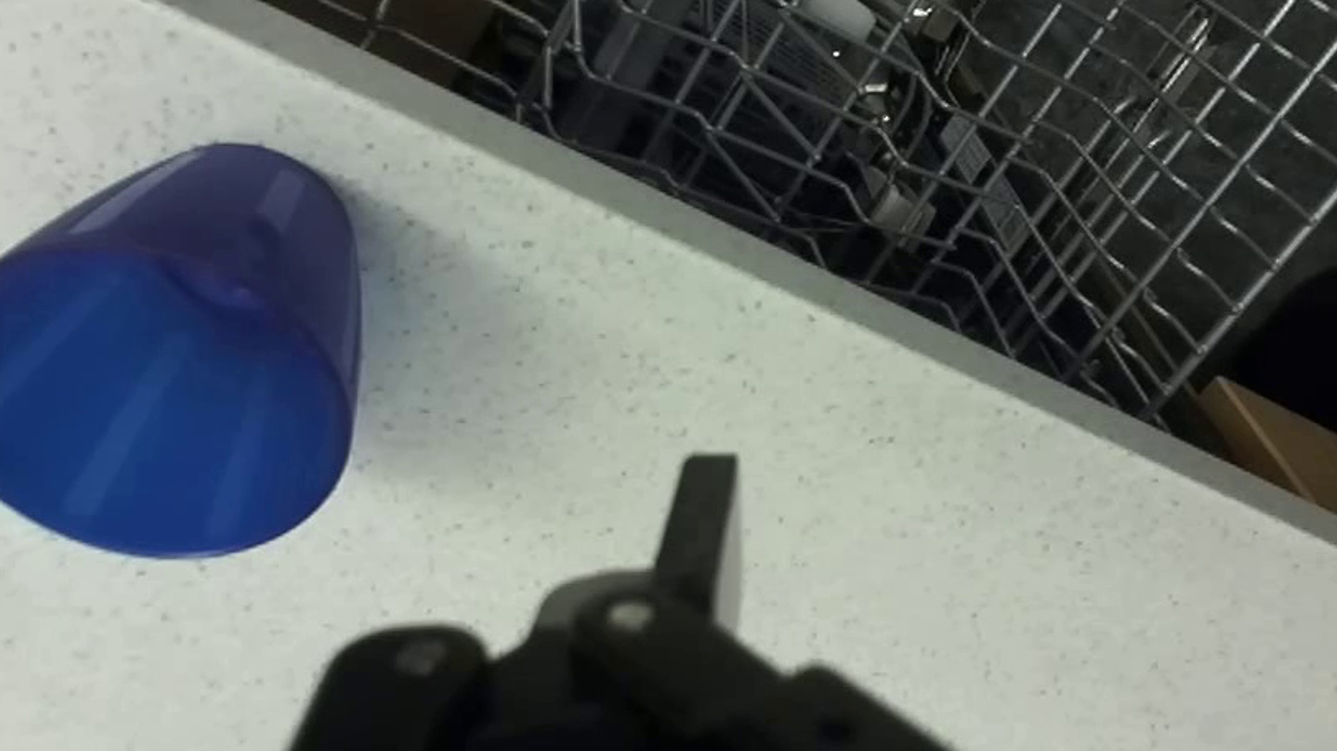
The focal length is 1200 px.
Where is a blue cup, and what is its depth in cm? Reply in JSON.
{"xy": [141, 350], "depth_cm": 28.8}
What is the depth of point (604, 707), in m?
0.110
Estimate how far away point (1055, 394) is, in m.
0.386
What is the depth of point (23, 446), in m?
0.246
